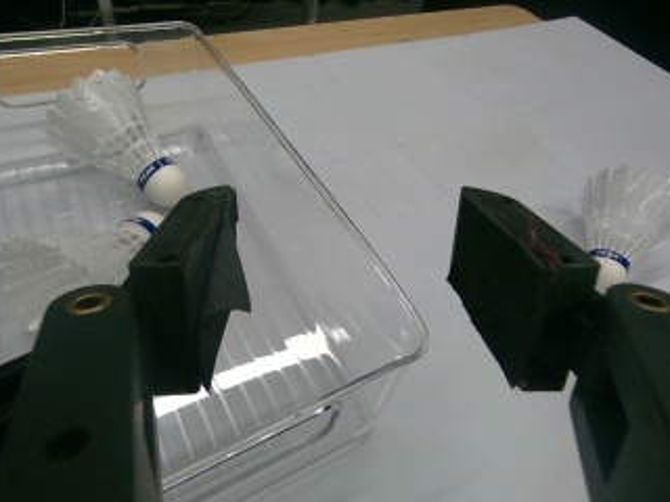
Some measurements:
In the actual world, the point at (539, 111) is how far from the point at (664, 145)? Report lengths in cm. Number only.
11.9
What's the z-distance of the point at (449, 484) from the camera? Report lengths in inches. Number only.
7.9
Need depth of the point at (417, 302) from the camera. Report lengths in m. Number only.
0.264
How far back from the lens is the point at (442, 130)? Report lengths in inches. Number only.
15.3
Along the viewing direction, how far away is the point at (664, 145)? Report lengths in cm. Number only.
43.0
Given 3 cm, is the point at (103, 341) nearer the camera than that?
No
